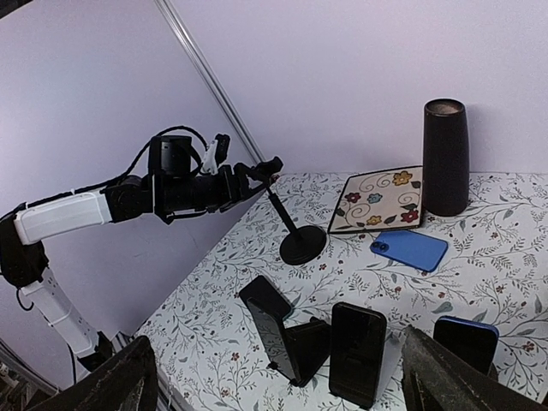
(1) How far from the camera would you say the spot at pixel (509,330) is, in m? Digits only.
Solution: 0.285
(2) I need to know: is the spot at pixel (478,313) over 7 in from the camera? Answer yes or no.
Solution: Yes.
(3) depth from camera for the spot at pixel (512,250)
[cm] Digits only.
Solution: 36.8
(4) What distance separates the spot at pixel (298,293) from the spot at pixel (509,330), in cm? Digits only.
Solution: 38.7
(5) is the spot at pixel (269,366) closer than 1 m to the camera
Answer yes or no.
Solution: Yes.
